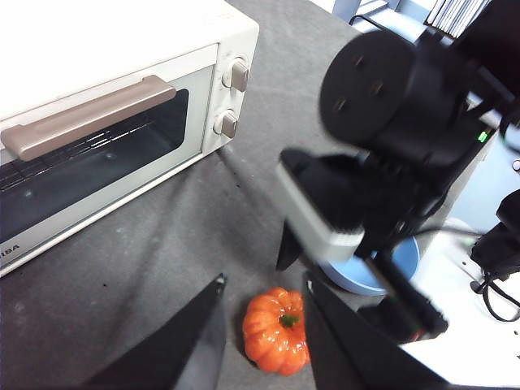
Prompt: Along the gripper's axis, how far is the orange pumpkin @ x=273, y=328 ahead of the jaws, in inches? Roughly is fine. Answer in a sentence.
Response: Projected onto the approach axis, the distance from the fingertips to the orange pumpkin @ x=273, y=328 comes to 8 in.

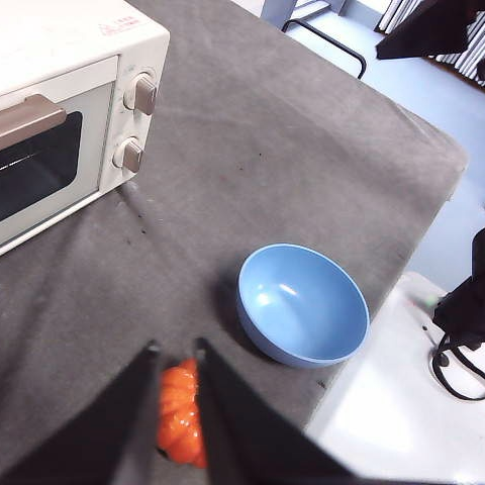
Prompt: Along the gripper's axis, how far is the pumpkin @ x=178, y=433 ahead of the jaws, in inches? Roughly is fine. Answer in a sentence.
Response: Projected onto the approach axis, the distance from the fingertips to the pumpkin @ x=178, y=433 comes to 7 in.

